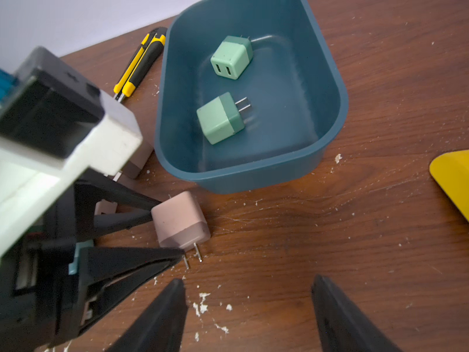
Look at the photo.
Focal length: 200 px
The remaining forward travel before the fingers are even with the teal-blue cube-shaped plastic plug at (x=231, y=59) is 23.6 centimeters.
Measured sideways from the fingers, the position of the teal-blue cube-shaped plastic plug at (x=231, y=59) is 1.7 centimeters left.
